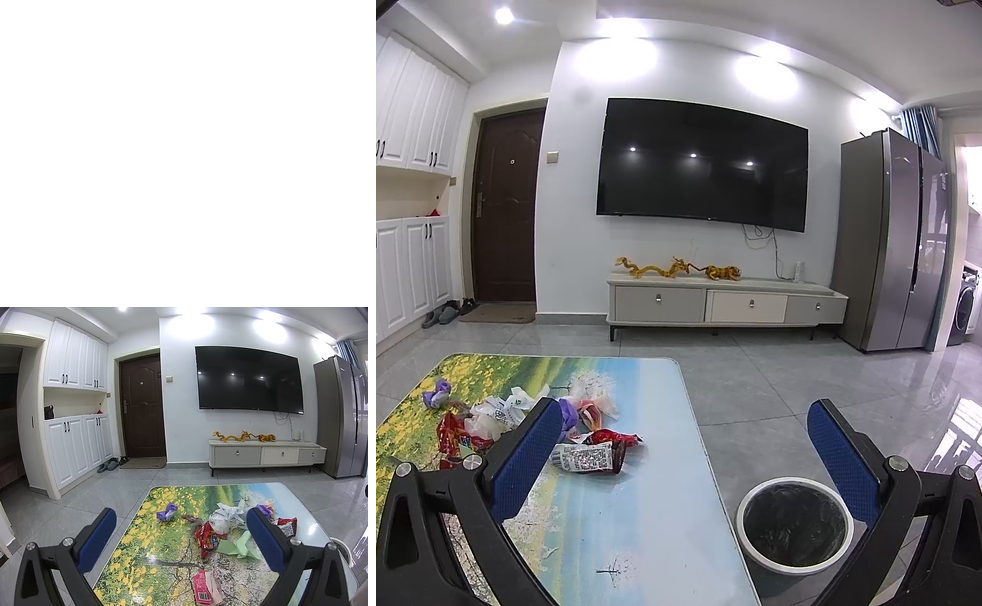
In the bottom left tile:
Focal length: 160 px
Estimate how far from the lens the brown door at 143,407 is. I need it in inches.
105.2 in.

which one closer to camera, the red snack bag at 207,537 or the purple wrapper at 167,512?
The red snack bag is the nearer one.

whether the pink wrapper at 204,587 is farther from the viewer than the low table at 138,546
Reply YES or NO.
NO

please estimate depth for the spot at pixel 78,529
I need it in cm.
Its depth is about 94.1 cm.

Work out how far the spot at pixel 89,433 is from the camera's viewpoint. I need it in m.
Somewhere near 2.043 m.

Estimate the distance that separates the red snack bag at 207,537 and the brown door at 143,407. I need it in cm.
Somewhere around 271.6 cm.

